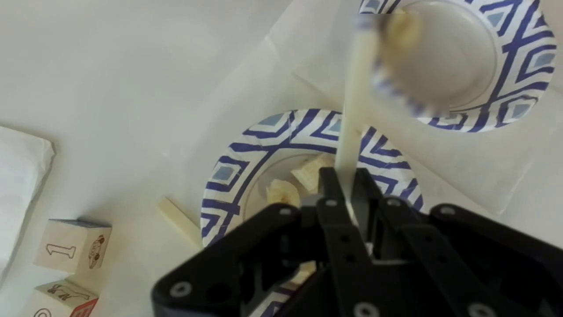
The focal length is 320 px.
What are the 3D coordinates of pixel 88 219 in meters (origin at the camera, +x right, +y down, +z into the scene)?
(-0.150, 0.046, 0.247)

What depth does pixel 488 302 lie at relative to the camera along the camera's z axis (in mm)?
71

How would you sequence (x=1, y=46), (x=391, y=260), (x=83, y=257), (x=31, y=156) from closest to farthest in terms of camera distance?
(x=391, y=260) → (x=83, y=257) → (x=31, y=156) → (x=1, y=46)

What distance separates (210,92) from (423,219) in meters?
0.202

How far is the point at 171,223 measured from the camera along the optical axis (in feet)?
0.811

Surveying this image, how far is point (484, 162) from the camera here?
0.260m

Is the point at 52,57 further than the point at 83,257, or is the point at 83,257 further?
the point at 52,57

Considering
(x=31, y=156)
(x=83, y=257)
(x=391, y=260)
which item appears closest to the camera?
(x=391, y=260)

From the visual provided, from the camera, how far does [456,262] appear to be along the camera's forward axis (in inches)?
3.43

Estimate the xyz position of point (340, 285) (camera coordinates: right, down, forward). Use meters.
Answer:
(0.013, 0.030, 0.076)

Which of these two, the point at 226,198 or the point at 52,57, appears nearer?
the point at 226,198

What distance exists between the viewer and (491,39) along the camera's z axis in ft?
0.917

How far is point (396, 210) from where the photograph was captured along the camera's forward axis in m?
0.123

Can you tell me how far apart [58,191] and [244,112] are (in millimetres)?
157

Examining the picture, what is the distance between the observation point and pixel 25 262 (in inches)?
9.47

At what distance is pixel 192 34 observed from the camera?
0.279 meters

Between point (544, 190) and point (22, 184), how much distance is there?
407mm

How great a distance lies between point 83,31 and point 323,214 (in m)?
0.275

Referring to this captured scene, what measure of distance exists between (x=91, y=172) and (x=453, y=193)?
28.5cm

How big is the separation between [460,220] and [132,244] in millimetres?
224

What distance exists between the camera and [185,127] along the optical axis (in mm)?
263

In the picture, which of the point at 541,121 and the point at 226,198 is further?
the point at 541,121

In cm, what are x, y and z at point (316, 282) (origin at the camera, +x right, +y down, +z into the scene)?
(0.9, 3.4, 8.9)
